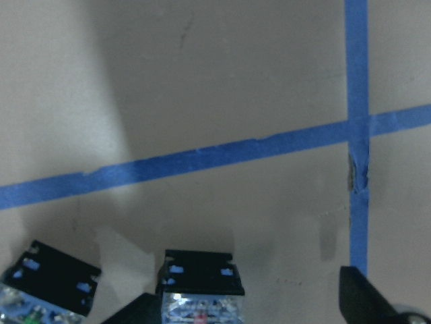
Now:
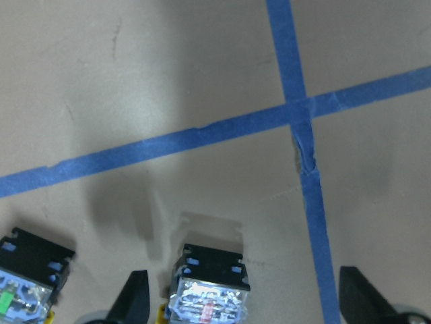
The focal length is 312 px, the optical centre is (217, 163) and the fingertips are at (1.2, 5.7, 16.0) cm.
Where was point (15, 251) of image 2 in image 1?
[39, 270]
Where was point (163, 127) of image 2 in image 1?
[221, 137]
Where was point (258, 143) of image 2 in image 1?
[315, 158]
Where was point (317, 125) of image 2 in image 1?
[374, 143]
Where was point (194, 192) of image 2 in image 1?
[243, 206]
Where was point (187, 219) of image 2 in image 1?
[233, 234]
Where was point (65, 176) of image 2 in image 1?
[103, 184]
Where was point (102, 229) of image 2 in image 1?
[137, 243]
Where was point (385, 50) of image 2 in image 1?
out of view
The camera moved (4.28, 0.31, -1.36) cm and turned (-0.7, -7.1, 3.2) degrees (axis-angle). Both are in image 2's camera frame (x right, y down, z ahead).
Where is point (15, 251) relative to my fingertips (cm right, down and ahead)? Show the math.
Match in image 1: (39, 270)
Lens distortion: small
Corrected for the turn = (39, 270) rotated by (0.7, 7.1, -3.2) degrees = (93, 268)
Parallax in x = 93 - 15 = 78 px
Pixels from centre = 93 - 217 = -124 px
Depth = (focal length · move right - pixels from centre · move ahead) / parallax = (312 · 4.28 - (-124) · (-1.36)) / 78 = (1335.36 - 168.64) / 78 = 1166.72 / 78 = 15.0 cm
Right of the camera = (x - centre x) · depth / focal length = (15 - 217) · 15.0 / 312 = -9.7 cm
Down from the camera = (y - centre y) · depth / focal length = (251 - 163) · 15.0 / 312 = 4.2 cm
From the fingertips = (right, down, depth) - fingertips = (-9.7, 4.2, 15.0) - (1.2, 5.7, 16.0) = (-10.9, -1.5, -1.0) cm
Would the fingertips close on that exact spot? no
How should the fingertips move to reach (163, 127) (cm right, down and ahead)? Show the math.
Match in image 1: (221, 137)
Lens distortion: small
Corrected for the turn = (221, 137) rotated by (0.7, 7.1, -3.2) degrees = (258, 132)
Parallax in x = 258 - 163 = 95 px
Pixels from centre = 258 - 217 = 41 px
Depth = (focal length · move right - pixels from centre · move ahead) / parallax = (312 · 4.28 - 41 · (-1.36)) / 95 = (1335.36 - (-55.76)) / 95 = 1391.12 / 95 = 14.6 cm
Right of the camera = (x - centre x) · depth / focal length = (163 - 217) · 14.6 / 312 = -2.5 cm
Down from the camera = (y - centre y) · depth / focal length = (127 - 163) · 14.6 / 312 = -1.7 cm
From the fingertips = (right, down, depth) - fingertips = (-2.5, -1.7, 14.6) - (1.2, 5.7, 16.0) = (-3.7, -7.4, -1.4) cm
Would the fingertips close on that exact spot? no
